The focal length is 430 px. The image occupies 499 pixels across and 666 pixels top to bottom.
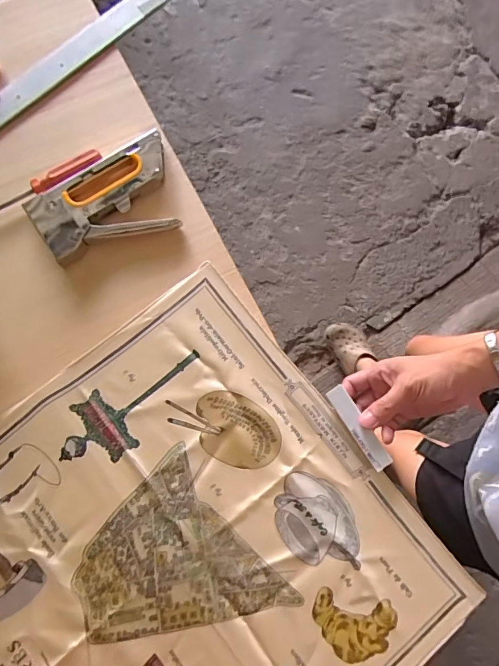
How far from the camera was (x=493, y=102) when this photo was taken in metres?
1.57

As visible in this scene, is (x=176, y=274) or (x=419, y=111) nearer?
(x=176, y=274)

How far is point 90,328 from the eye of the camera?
18.63 inches

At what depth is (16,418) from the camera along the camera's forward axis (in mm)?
449

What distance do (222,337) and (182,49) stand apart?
56.68 inches

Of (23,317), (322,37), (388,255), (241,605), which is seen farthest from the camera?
(322,37)

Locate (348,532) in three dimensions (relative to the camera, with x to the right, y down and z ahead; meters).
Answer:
(0.100, 0.201, 0.439)

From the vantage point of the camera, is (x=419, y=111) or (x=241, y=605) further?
(x=419, y=111)

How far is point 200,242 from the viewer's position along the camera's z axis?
1.656 feet

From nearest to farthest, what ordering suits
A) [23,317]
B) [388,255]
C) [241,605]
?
[241,605], [23,317], [388,255]

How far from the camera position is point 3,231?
0.48 metres

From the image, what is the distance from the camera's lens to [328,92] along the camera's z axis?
4.893 ft

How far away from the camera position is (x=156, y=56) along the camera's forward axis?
146.5 centimetres

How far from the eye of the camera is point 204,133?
1.43 metres

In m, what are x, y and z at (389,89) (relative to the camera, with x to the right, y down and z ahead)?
(0.491, -0.854, 1.524)

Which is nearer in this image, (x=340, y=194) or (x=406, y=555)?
(x=406, y=555)

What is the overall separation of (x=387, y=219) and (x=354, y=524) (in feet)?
3.86

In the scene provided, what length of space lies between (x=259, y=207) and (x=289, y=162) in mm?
195

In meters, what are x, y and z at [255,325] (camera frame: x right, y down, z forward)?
(0.007, -0.009, 0.482)

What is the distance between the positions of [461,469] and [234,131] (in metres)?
1.26

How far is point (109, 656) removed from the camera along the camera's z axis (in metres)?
0.41

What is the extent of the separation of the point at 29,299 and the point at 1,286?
0.110ft

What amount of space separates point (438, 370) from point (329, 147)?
121.3cm
